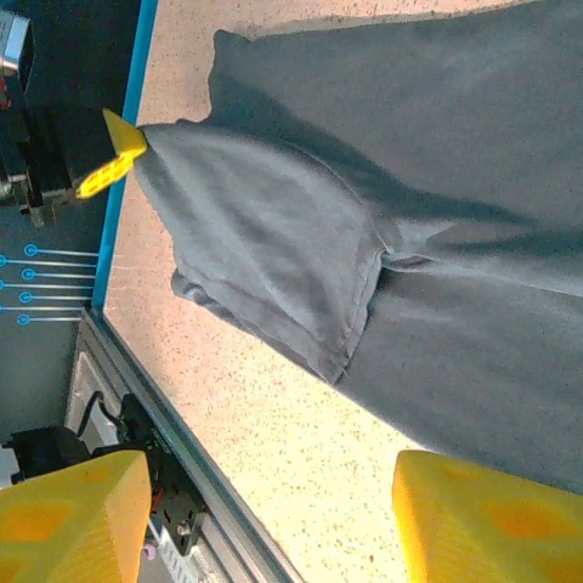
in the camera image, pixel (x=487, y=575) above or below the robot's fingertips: Below.
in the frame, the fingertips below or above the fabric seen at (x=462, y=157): Below.
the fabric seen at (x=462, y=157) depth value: 25.5 cm.
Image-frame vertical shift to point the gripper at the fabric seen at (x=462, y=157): Up.
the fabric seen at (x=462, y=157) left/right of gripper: Right.
